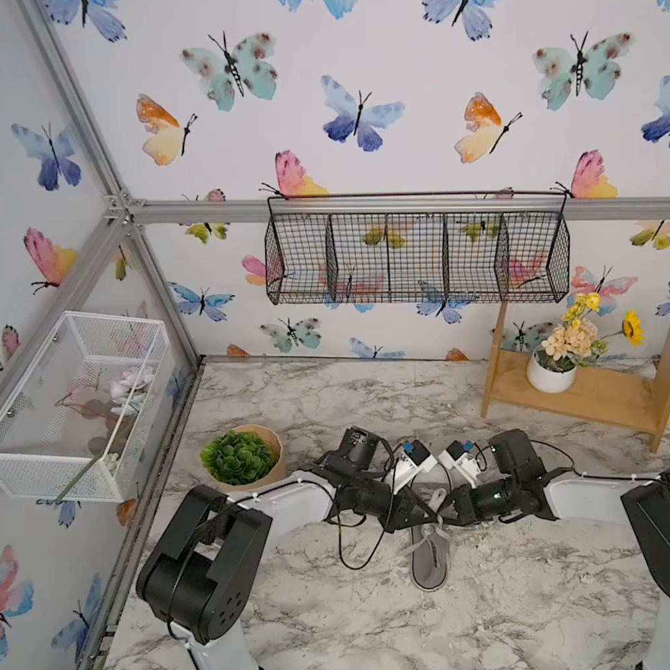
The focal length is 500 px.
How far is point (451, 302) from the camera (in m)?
1.147
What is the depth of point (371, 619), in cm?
85.0
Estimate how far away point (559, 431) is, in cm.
110.0
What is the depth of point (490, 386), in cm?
106.0
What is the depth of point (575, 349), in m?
0.934
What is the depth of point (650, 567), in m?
0.545
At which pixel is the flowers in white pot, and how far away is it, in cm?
(575, 341), 92.2 cm
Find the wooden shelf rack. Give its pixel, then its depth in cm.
(641, 399), 106.2 cm
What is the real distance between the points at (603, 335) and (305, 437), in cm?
65.2
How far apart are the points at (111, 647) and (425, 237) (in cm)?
90.5
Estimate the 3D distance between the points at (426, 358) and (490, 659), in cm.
69.6
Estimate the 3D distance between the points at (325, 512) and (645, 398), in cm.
74.9
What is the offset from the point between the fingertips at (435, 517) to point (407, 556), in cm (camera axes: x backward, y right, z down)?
-3.1, -4.9, 7.8
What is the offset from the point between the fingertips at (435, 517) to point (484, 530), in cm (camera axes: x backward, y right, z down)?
-7.8, 9.7, 4.1
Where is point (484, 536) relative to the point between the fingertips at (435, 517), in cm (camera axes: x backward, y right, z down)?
-7.1, 9.7, 5.2
